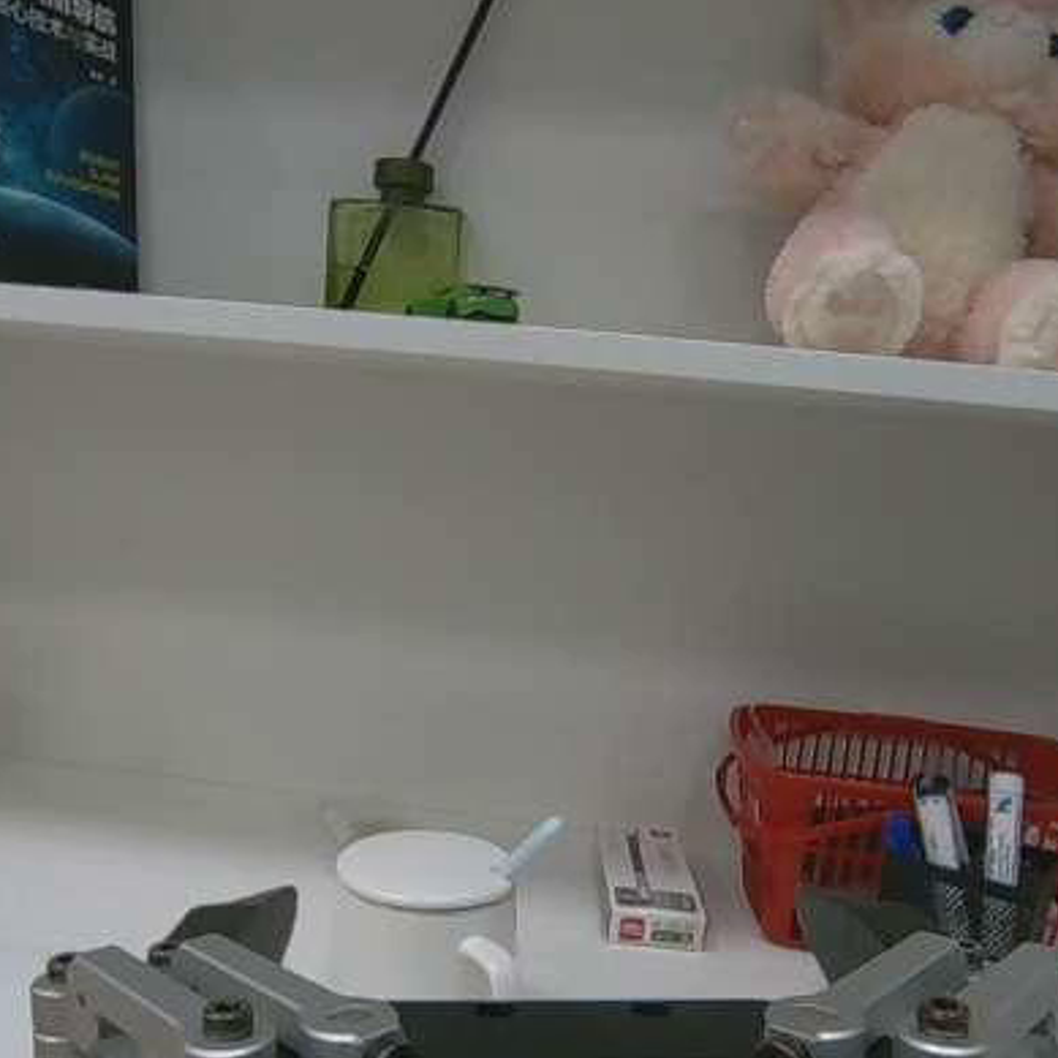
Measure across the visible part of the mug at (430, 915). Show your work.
Actual span ≈ 8.0 cm
Opposite edges: (335, 915), (515, 915)
Span in pixels = 515 − 335 = 180 px
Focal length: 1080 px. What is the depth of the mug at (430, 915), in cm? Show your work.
Depth = focal length × actual span / span in pixels = 1080 × 8.0 / 180 = 48.0 cm
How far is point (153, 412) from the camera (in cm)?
79.5
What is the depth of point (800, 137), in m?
0.62
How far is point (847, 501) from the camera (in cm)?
75.4
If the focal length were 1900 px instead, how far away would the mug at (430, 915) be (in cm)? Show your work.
Depth = focal length × actual span / span in pixels = 1900 × 8.0 / 180 = 84.4 cm
